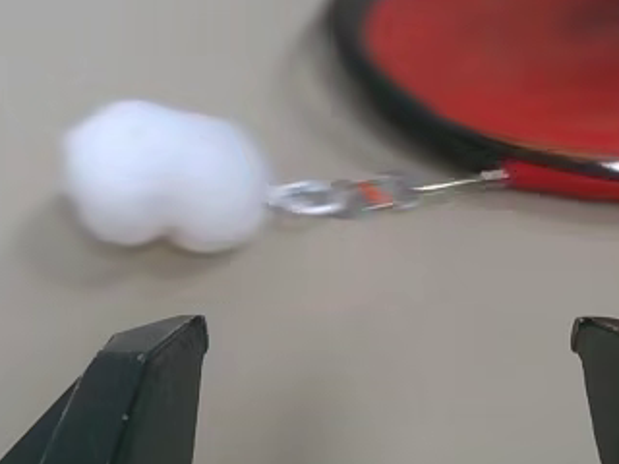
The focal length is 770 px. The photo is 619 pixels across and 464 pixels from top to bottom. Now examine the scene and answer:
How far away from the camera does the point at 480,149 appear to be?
25.8 centimetres

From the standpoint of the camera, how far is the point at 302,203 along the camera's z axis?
0.841 ft

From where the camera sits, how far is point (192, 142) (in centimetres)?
22.8

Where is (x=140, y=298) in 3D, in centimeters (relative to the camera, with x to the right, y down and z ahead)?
(-5.3, 2.1, 23.8)

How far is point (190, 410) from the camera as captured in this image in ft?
0.297

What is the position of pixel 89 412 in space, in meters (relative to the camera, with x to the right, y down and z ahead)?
(-0.020, 0.017, 0.070)

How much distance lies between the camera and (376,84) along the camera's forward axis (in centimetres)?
27.7

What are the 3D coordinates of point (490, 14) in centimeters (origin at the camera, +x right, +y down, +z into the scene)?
(7.5, -9.0, 31.6)

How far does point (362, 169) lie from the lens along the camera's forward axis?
0.272 m

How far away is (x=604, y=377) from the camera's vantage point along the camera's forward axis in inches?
3.78

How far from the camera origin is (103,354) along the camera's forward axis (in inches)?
3.06

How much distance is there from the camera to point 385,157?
0.912 ft
